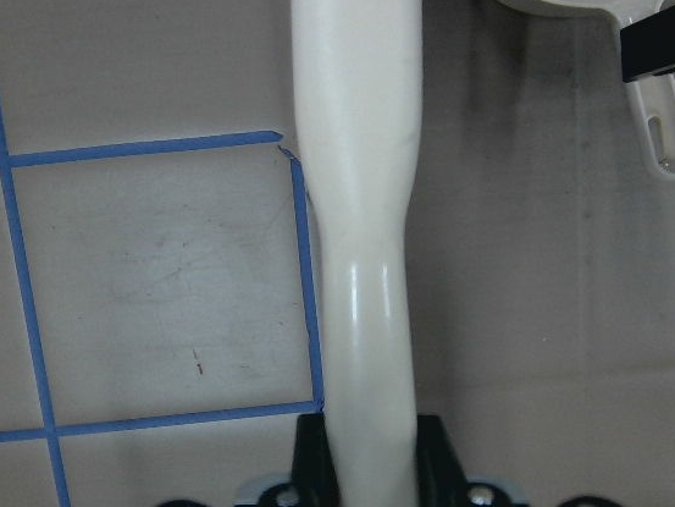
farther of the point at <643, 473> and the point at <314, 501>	the point at <643, 473>
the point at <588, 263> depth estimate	19 in
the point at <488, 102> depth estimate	18 in
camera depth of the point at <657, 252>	19 in
